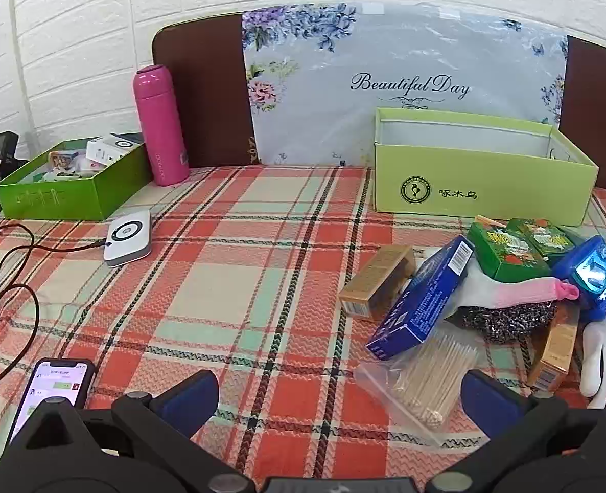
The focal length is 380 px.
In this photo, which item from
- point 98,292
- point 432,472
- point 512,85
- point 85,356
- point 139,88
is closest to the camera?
point 432,472

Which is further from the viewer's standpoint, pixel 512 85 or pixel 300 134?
pixel 300 134

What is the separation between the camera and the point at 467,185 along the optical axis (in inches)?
15.92

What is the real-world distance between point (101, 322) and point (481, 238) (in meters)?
0.362

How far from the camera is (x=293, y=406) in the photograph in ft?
0.814

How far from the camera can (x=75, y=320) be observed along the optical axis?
334 millimetres

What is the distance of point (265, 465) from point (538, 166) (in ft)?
1.334

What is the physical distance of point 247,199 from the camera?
19.94 inches

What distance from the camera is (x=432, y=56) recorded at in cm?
47.4

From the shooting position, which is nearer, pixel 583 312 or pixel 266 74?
pixel 583 312

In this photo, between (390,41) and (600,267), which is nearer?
(600,267)

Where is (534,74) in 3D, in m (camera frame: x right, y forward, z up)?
(0.333, 0.446, 0.266)

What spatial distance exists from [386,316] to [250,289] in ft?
0.441

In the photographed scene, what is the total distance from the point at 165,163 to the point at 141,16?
0.277 m

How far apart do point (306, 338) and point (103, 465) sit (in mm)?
249

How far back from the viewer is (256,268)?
0.384 m

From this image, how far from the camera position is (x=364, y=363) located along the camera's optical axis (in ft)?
0.894

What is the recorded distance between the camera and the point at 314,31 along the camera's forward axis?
0.488 metres

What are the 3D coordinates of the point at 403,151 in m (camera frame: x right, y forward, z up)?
(0.108, 0.398, 0.105)

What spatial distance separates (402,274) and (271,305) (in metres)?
0.121

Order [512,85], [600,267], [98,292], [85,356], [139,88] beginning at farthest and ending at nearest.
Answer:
[139,88] → [512,85] → [98,292] → [85,356] → [600,267]

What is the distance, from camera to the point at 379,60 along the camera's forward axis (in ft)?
1.618

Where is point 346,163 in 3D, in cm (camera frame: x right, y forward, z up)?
(6.8, 59.6, 13.3)
